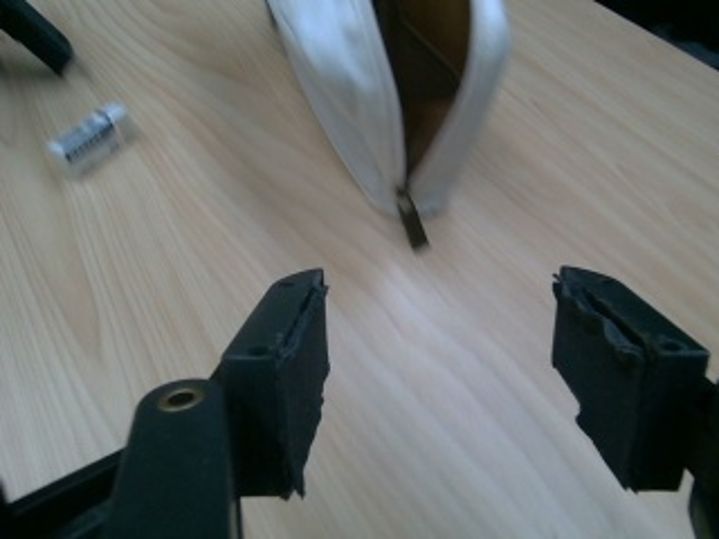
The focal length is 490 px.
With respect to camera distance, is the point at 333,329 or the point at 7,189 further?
the point at 7,189

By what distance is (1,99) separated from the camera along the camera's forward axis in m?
0.29

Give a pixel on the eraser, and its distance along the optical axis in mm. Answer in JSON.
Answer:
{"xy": [88, 138], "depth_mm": 252}

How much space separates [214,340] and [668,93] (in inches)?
14.44

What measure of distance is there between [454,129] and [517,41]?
234mm

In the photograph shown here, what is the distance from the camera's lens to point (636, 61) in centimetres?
37.6

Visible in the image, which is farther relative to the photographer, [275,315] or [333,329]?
[333,329]

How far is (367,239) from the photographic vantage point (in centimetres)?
24.3

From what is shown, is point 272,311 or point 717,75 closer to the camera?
point 272,311

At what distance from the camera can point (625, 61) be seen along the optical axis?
0.37 m

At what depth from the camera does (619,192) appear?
0.28 meters

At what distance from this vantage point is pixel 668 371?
0.07 m

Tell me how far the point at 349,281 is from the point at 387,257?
0.02 m

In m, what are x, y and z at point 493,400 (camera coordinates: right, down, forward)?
(0.055, 0.054, 0.194)

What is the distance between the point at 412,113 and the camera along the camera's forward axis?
8.42 inches

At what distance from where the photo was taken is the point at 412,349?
207 mm

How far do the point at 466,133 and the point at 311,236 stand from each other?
0.291 feet

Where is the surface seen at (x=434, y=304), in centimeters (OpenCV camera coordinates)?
(3.5, 1.6, 22.2)
